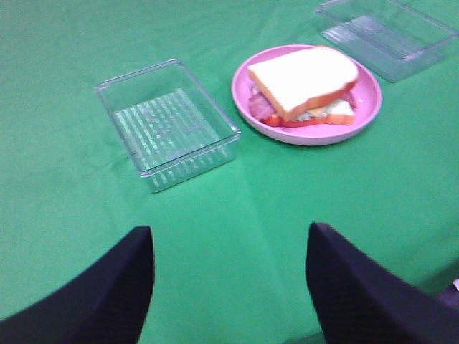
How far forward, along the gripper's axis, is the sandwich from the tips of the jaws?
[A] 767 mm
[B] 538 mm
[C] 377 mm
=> C
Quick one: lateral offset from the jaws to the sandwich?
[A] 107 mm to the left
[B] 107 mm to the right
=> B
